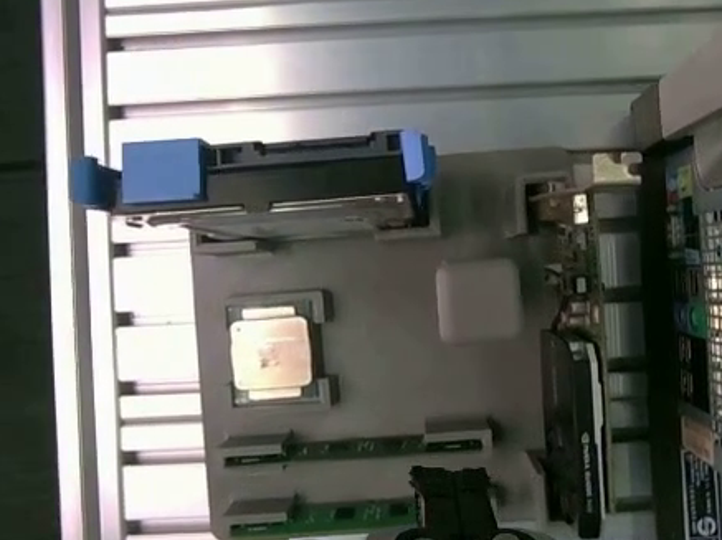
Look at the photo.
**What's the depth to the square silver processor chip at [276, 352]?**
Along the camera's viewing axis, the square silver processor chip at [276, 352] is 35.7 cm out.

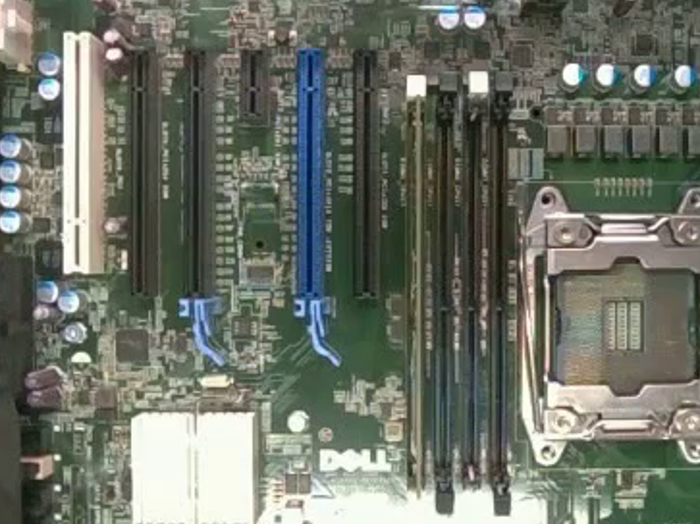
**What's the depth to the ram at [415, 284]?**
Along the camera's viewing axis, the ram at [415, 284] is 28.0 cm out.

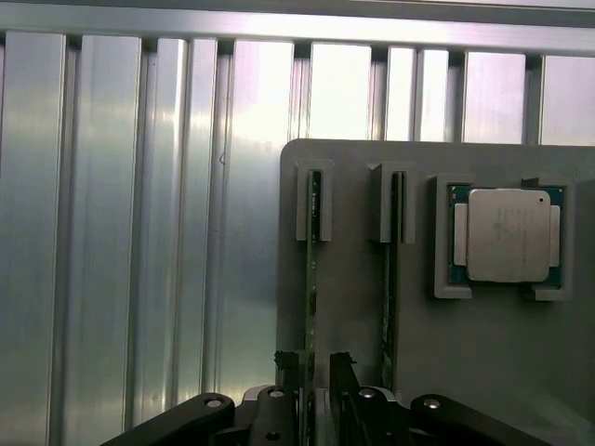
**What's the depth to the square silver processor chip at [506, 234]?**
Along the camera's viewing axis, the square silver processor chip at [506, 234] is 16.6 cm out.

